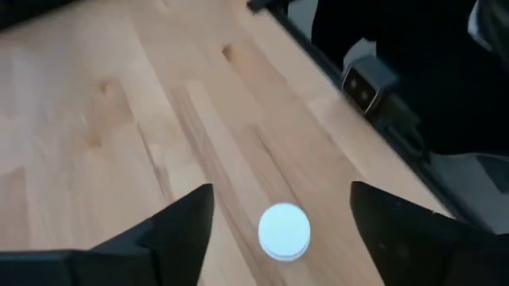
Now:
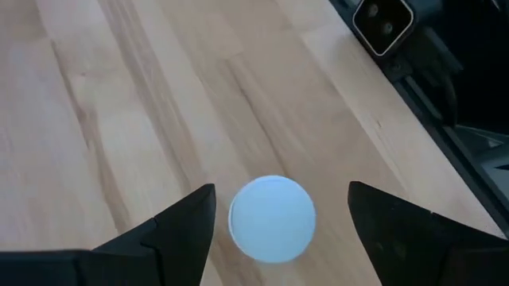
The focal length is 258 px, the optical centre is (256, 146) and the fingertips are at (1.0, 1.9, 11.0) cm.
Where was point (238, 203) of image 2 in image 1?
[263, 222]
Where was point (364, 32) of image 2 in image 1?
[352, 96]
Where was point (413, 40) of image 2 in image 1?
[384, 102]
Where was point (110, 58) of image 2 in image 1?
[174, 130]
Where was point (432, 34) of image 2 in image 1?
[396, 98]
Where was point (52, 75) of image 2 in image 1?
[138, 145]
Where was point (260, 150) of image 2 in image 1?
[281, 189]
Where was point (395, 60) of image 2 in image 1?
[378, 115]
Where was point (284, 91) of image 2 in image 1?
[295, 145]
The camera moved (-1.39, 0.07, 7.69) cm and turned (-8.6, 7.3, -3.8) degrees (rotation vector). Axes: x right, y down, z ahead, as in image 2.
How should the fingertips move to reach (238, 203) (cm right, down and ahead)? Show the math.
In image 1: (263, 222)
Lens distortion: small
With the camera's turn undone = (263, 222) rotated by (8.6, -7.3, 3.8) degrees = (227, 181)
Shift in y = 181 - 203 = -22 px
Pixels from centre = 181 - 146 = 35 px
Depth = (focal length * move down - pixels from centre * move ahead) / shift = (258 * 0.07 - 35 * 7.69) / (-22) = (18.06 - 269.15) / (-22) = -251.09 / (-22) = 11.4 cm
Right of the camera = (x - centre x) * depth / focal length = (238 - 256) * 11.4 / 258 = -0.8 cm
Down from the camera = (y - centre y) * depth / focal length = (203 - 146) * 11.4 / 258 = 2.5 cm
From the fingertips = (right, down, depth) - fingertips = (-0.8, 2.5, 11.4) - (1.0, 1.9, 11.0) = (-1.8, 0.6, 0.4) cm
Would the fingertips close on that exact spot? yes
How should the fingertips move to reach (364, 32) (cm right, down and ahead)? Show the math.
In image 1: (352, 96)
Lens distortion: small
With the camera's turn undone = (352, 96) rotated by (8.6, -7.3, 3.8) degrees = (323, 63)
Shift in x = 323 - 364 = -41 px
Pixels from centre = 323 - 256 = 67 px
Depth = (focal length * move right - pixels from centre * move ahead) / shift = (258 * (-1.39) - 67 * 7.69) / (-41) = (-358.62 - 515.23) / (-41) = -873.85 / (-41) = 21.3 cm
Right of the camera = (x - centre x) * depth / focal length = (364 - 256) * 21.3 / 258 = 8.9 cm
Down from the camera = (y - centre y) * depth / focal length = (32 - 146) * 21.3 / 258 = -9.4 cm
From the fingertips = (right, down, depth) - fingertips = (8.9, -9.4, 21.3) - (1.0, 1.9, 11.0) = (7.9, -11.3, 10.3) cm
Would the fingertips close on that exact spot? no
